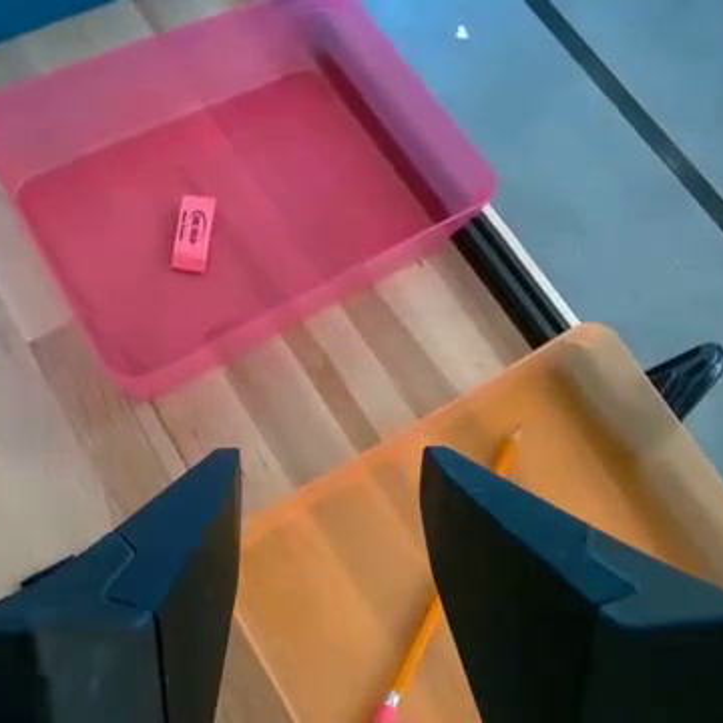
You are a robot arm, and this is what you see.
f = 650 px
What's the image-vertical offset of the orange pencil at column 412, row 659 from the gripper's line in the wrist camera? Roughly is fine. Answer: 213 mm down
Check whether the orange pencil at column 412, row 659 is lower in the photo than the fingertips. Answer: Yes
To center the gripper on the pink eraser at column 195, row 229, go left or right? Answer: Left
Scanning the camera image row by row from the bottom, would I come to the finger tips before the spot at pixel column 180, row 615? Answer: No
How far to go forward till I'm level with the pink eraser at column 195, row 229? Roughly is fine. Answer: ~316 mm
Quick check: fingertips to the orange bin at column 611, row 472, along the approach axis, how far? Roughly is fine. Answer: ~255 mm
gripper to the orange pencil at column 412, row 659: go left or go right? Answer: Right
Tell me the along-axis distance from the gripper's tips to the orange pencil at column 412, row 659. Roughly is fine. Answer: ~171 mm
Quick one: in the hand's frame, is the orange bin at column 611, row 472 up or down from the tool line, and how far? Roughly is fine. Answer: 148 mm down
